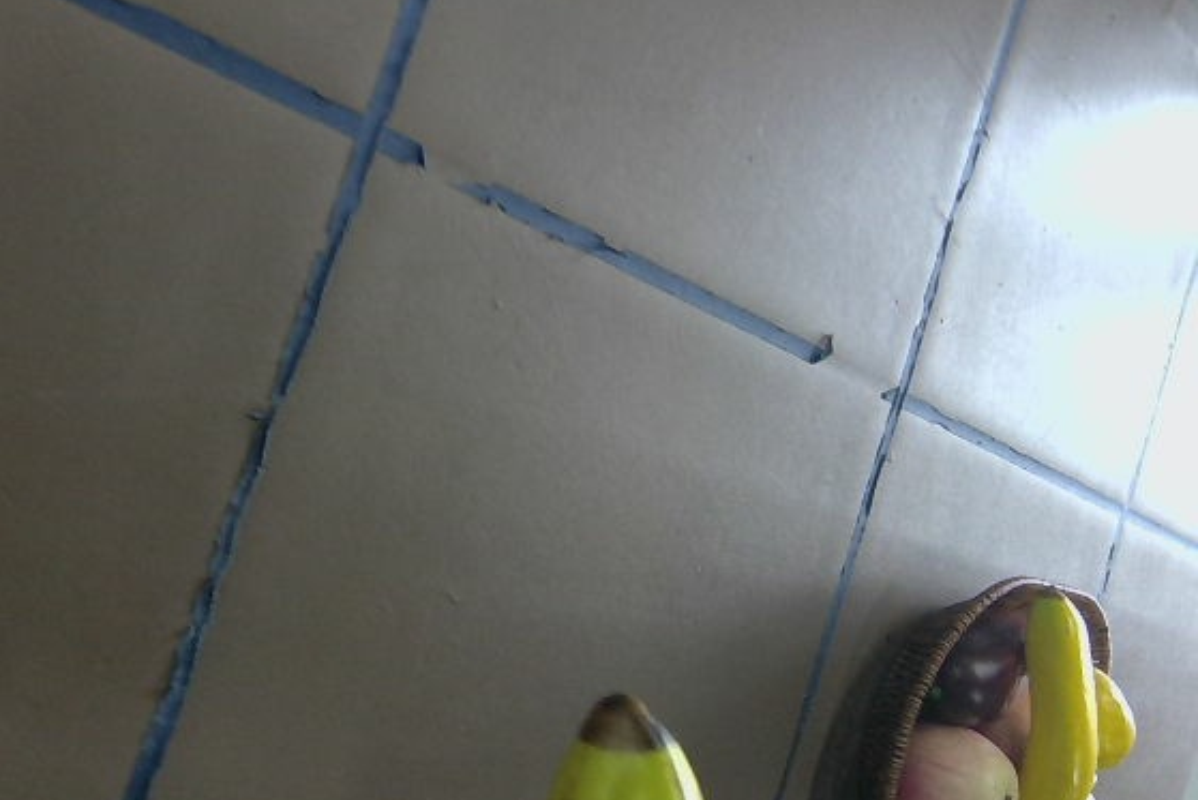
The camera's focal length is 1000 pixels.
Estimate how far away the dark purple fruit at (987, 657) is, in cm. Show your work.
True size ≈ 8.2 cm
Endpoints: (951, 723), (1012, 615)
Size in the image = √((1012 − 951)² + (723 − 615)²) = 124 px
Distance from the camera = focal length × true size ÷ size in the image = 1000 × 8.2 ÷ 124 = 66.1 cm
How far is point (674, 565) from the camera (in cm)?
50.2
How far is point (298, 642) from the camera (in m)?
0.375
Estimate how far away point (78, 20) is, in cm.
29.7
